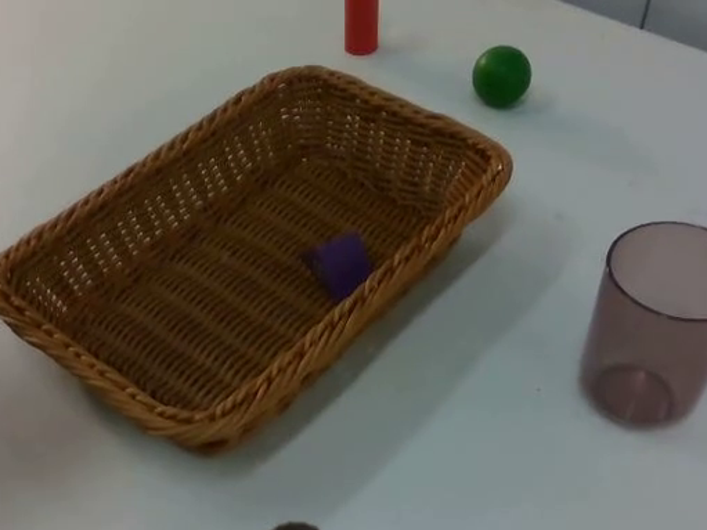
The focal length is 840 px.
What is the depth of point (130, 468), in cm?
46.7
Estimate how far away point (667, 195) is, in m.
0.59
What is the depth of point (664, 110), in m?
0.66
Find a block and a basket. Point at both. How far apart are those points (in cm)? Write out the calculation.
Block: pixel (341, 265), depth ≈ 51.6 cm
Basket: pixel (108, 371), depth ≈ 42.9 cm
Difference in the image plane ≈ 13.8 cm
Depth difference = 51.6 - 42.9 = 8.7 cm
Straight-line distance = √(difference in the image plane² + depth difference²) = √(13.8² + 8.7²) = 16.3 cm
